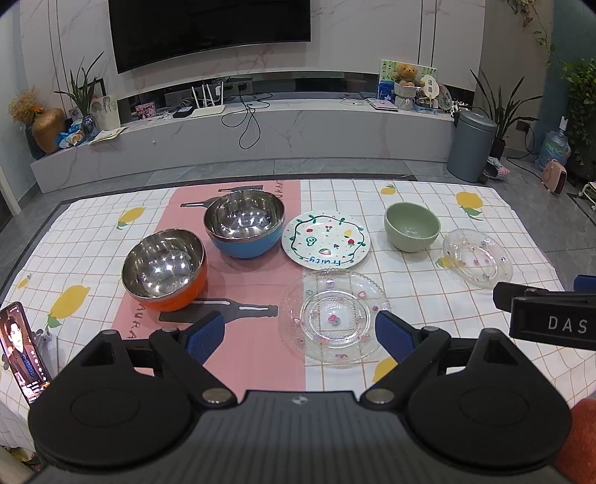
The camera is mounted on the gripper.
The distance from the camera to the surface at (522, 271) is 0.41 m.
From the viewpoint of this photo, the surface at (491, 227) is 0.51 m away.
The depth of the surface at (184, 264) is 0.38 m.
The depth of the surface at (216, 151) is 1.53 m.
